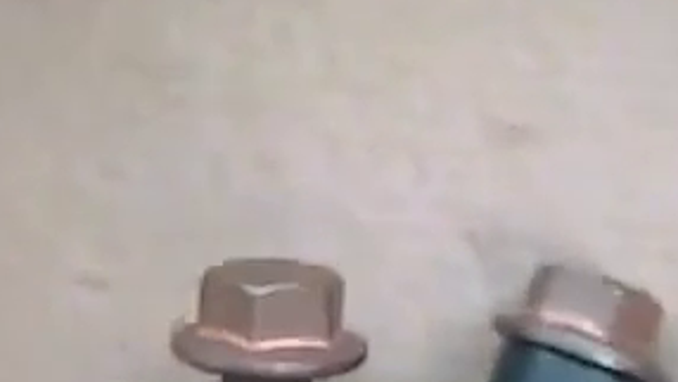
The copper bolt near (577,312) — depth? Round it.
13 cm
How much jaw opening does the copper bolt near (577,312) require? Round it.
1 cm
